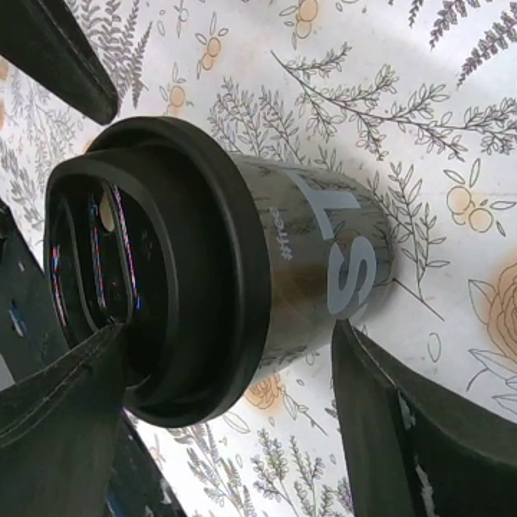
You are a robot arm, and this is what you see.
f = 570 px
Looking at the cup @ 230,259, how wide is it (centimeters)? about 10.1 centimeters
Need depth of the cup @ 230,259 from the camera. Answer in centimeters. about 13.8 centimeters
